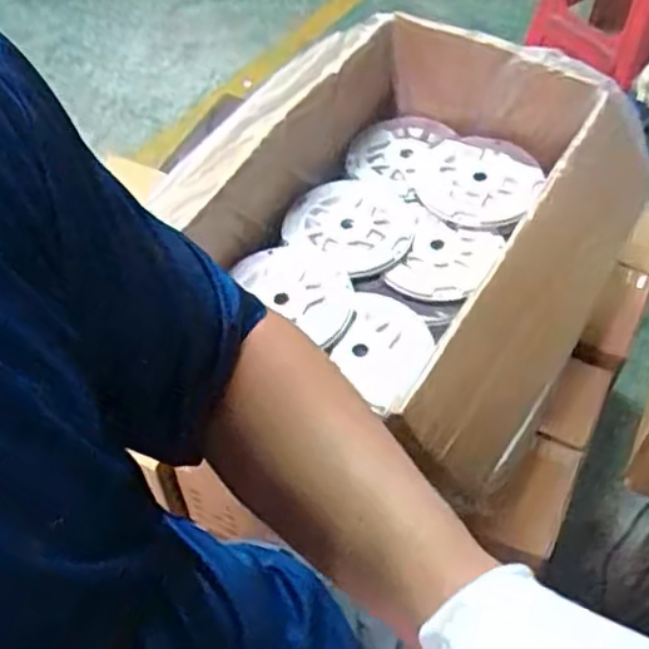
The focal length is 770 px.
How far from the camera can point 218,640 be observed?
38.9cm

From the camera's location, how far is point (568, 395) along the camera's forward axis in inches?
33.53

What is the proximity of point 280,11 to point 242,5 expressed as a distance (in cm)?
13.1

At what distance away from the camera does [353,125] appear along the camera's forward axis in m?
0.929

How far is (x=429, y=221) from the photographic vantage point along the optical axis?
0.843 metres

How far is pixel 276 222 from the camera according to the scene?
0.822m

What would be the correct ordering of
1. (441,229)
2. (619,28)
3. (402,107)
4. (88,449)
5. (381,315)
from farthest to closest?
(619,28) > (402,107) > (441,229) > (381,315) > (88,449)

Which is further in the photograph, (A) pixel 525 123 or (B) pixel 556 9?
(B) pixel 556 9

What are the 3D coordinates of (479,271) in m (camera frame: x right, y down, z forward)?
(0.157, -0.053, 0.797)

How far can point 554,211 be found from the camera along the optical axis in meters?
0.784

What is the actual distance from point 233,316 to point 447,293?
420mm

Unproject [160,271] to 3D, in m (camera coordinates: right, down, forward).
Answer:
(-0.075, -0.024, 0.351)

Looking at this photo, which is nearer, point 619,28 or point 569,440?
point 569,440

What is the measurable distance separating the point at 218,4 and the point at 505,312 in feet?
5.867

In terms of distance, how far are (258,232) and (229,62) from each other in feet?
4.857

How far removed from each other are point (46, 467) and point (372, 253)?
58.1 cm

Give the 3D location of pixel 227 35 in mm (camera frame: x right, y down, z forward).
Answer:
(-265, -780, 2134)

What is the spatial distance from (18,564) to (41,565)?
1.1cm

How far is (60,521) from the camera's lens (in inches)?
10.31

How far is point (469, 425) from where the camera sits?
2.595 ft

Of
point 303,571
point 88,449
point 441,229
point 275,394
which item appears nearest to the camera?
point 88,449

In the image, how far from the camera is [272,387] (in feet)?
1.237

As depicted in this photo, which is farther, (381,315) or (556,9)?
(556,9)
